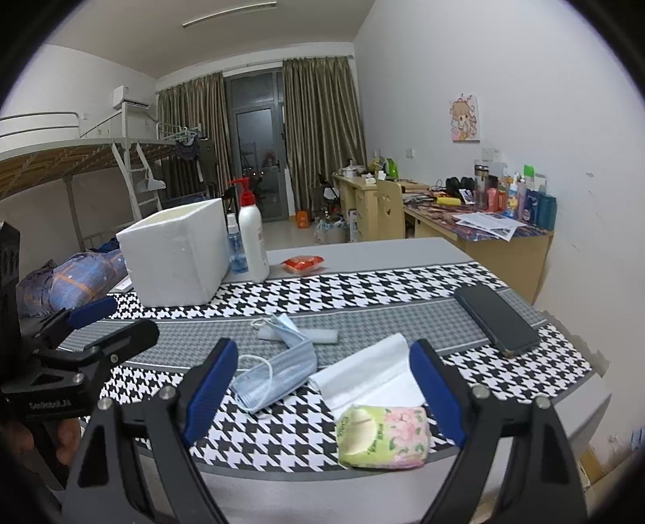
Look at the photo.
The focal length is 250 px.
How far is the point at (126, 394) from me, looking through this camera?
Around 213 mm
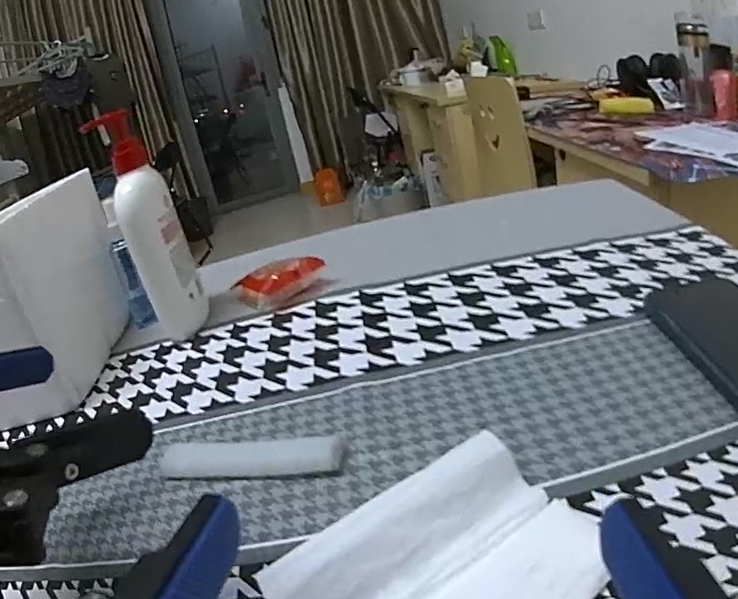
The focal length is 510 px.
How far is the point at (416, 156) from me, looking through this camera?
Around 2674 mm
